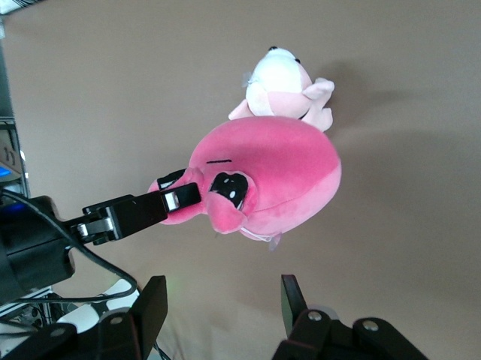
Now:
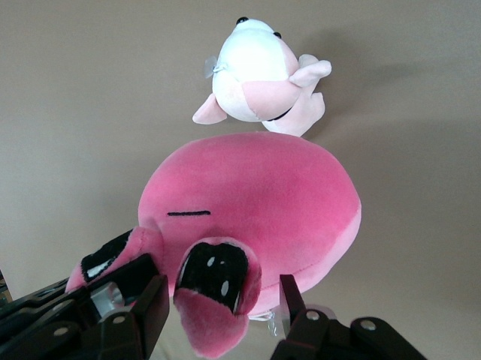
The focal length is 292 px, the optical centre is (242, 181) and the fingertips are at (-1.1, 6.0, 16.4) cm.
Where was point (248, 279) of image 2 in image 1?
[247, 194]
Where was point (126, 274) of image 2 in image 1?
[183, 190]
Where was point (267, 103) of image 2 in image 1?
[284, 108]
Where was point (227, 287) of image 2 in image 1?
[234, 194]
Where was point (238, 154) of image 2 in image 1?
[253, 127]
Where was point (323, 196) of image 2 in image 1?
[306, 156]
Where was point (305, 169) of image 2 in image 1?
[296, 138]
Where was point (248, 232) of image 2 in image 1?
[252, 171]
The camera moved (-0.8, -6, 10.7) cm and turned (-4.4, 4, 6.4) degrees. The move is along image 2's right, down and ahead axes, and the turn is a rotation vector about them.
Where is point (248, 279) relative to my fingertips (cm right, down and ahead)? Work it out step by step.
Match in image 1: (247, 194)
Lens distortion: small
Without the rotation = (247, 194) rotated by (4.4, -4, -6.4) degrees = (227, 172)
Disparity in y = 172 - 279 = -107 px
Pixels from centre = 172 - 181 = -9 px
Depth = (focal length × move down - pixels from centre × move ahead) / disparity = (292 × (-6) - (-9) × 10.7) / (-107) = (-1752 - (-96.3)) / (-107) = -1655.7 / (-107) = 15.5 cm
Right of the camera = (x - centre x) × depth / focal length = (248 - 242) × 15.5 / 292 = 0.3 cm
Down from the camera = (y - centre y) × depth / focal length = (279 - 181) × 15.5 / 292 = 5.2 cm
Offset = (right, down, depth) - fingertips = (0.3, 5.2, 15.5) - (-1.1, 6.0, 16.4) = (1.4, -0.8, -0.9) cm
If I closed now, would that point be between the fingertips? yes
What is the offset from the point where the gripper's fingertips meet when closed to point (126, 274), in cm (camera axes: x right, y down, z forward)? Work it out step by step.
Match in image 1: (183, 190)
Lens distortion: small
Without the rotation = (183, 190) rotated by (4.4, -4, -6.4) degrees = (162, 175)
Disparity in y = 175 - 274 = -99 px
Pixels from centre = 175 - 181 = -6 px
Depth = (focal length × move down - pixels from centre × move ahead) / disparity = (292 × (-6) - (-6) × 10.7) / (-99) = (-1752 - (-64.2)) / (-99) = -1687.8 / (-99) = 17.0 cm
Right of the camera = (x - centre x) × depth / focal length = (126 - 242) × 17.0 / 292 = -6.8 cm
Down from the camera = (y - centre y) × depth / focal length = (274 - 181) × 17.0 / 292 = 5.4 cm
Offset = (right, down, depth) - fingertips = (-6.8, 5.4, 17.0) - (-1.1, 6.0, 16.4) = (-5.7, -0.6, 0.6) cm
If I closed now, would that point be between the fingertips? no
